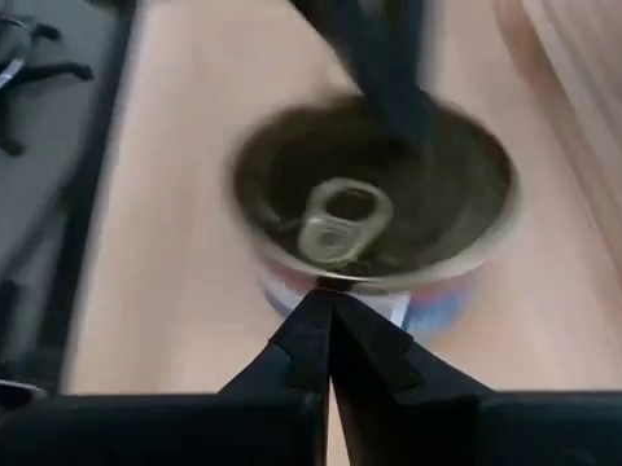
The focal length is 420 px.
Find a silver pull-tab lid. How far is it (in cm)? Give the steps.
Location: (346, 218)
Endpoints: (304, 212), (379, 234)
Size in pixels = √((379 - 304)² + (234 - 212)²) = 78 px
True size ≈ 2.2 cm
Distance = focal length · true size / size in pixels = 420 · 2.2 / 78 = 11.8 cm
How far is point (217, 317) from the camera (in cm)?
17.5
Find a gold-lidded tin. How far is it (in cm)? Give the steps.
Location: (381, 215)
Endpoints: (230, 188), (507, 231)
Size in pixels = √((507 - 230)² + (231 - 188)²) = 280 px
True size ≈ 8.1 cm
Distance = focal length · true size / size in pixels = 420 · 8.1 / 280 = 12.2 cm
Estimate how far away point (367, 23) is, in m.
0.118
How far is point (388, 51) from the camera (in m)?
0.121
